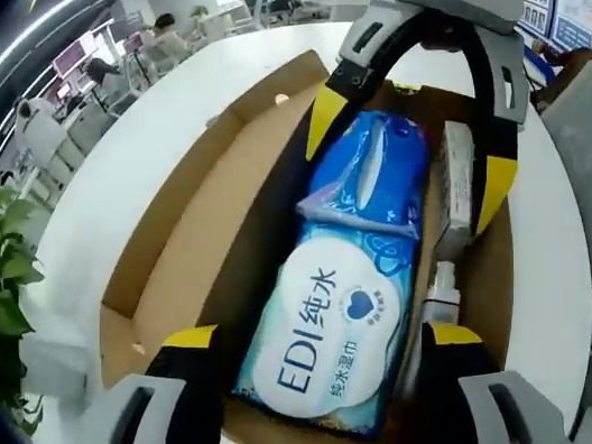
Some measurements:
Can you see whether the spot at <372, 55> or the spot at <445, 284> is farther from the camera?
The spot at <445, 284>.
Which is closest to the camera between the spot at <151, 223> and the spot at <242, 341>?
Going with the spot at <242, 341>.
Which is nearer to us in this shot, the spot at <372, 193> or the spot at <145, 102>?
The spot at <372, 193> sits closer.
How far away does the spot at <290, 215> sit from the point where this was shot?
Estimated at 18.0 cm.
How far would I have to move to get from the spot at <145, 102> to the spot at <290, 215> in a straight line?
Approximately 76.2 cm.
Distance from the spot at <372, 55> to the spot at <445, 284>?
Roughly 16.2 cm in a straight line.
